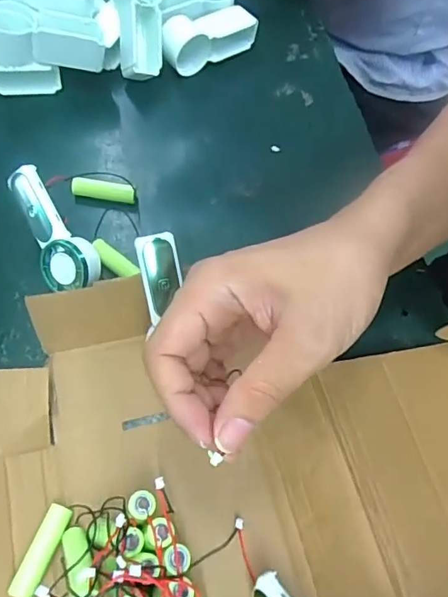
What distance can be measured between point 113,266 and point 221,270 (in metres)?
0.15

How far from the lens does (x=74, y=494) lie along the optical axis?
0.989ft

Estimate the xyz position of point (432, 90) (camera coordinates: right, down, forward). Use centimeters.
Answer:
(29.1, -29.1, 70.0)

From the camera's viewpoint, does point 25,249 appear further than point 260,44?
No

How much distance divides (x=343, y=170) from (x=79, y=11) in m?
0.26

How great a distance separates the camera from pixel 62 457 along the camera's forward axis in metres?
0.31

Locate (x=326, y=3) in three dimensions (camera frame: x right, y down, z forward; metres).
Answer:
(0.130, -0.378, 0.636)

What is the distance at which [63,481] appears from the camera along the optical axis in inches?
11.94

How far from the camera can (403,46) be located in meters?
0.63

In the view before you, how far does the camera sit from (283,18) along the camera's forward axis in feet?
1.64

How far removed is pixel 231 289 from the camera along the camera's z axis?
0.22 metres

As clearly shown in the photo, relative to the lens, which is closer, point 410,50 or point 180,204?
point 180,204

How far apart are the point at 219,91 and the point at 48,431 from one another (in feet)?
1.06

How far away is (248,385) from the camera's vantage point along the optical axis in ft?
0.72

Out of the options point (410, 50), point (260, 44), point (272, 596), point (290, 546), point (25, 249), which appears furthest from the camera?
point (410, 50)

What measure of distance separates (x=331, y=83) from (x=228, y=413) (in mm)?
360

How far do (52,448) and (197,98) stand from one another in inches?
12.32

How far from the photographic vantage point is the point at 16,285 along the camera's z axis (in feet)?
1.17

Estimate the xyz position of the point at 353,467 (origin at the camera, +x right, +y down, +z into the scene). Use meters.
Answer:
(0.076, 0.099, 0.292)

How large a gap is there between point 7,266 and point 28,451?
0.450 feet

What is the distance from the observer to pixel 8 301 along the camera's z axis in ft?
1.14

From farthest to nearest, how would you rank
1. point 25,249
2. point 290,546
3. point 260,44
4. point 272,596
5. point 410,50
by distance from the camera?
1. point 410,50
2. point 260,44
3. point 25,249
4. point 290,546
5. point 272,596

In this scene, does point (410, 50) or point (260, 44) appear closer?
point (260, 44)
